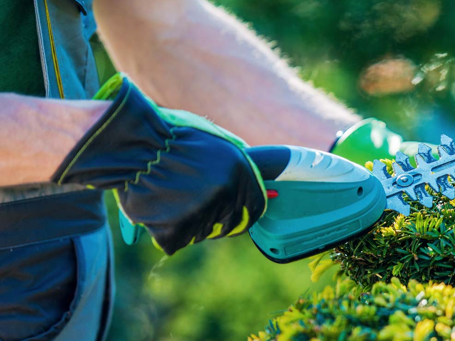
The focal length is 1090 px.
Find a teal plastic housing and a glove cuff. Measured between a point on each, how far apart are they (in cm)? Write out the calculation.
Teal plastic housing: at (315, 216), depth: about 83.8 cm
Glove cuff: at (116, 141), depth: about 78.2 cm
Offset in the image plane: about 15.3 cm
Depth offset = 83.8 - 78.2 = 5.6 cm
Total distance = sqrt(offset in the image plane^2 + depth offset^2) = sqrt(15.3^2 + 5.6^2) = 16.3 cm
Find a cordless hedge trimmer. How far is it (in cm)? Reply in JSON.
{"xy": [363, 195], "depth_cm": 83.8}
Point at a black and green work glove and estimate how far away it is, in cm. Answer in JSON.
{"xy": [167, 169], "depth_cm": 78.6}
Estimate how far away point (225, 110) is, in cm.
107.4
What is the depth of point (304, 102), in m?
1.035
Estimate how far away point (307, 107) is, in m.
1.028
